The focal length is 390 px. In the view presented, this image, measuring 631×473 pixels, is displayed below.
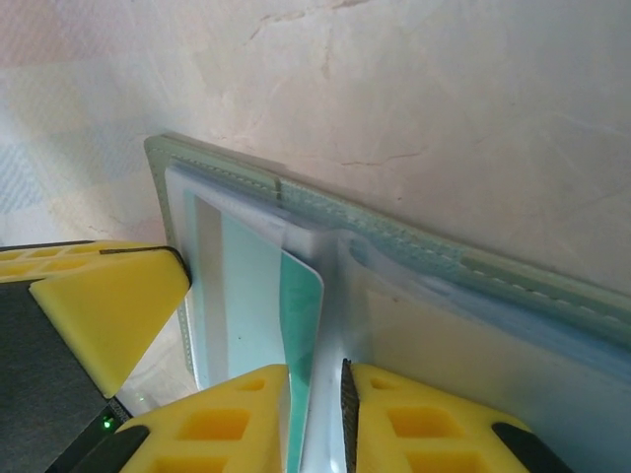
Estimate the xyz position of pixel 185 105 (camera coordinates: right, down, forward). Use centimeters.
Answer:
(-3.4, -3.6, 10.4)

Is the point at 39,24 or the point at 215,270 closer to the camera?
the point at 215,270

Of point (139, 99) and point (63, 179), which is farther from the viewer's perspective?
point (63, 179)

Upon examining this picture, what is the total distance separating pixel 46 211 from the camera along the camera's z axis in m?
0.259

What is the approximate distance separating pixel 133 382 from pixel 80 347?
0.771 feet

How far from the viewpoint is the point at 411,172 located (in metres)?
0.068

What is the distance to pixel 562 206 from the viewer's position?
0.054m

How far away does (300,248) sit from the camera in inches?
3.41

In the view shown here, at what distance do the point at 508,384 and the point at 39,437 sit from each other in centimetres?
10.9

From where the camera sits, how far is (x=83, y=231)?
21.9 cm

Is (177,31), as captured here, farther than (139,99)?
No

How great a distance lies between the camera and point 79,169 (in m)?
0.181

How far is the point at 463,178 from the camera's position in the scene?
0.204 ft

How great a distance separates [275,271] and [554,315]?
60mm

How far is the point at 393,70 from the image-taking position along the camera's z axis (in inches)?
2.46

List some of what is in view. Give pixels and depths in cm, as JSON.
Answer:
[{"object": "teal credit card", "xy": [258, 291], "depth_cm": 10.7}]

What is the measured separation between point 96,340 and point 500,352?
0.306 feet

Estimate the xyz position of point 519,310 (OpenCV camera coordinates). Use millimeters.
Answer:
(35, 12, 64)
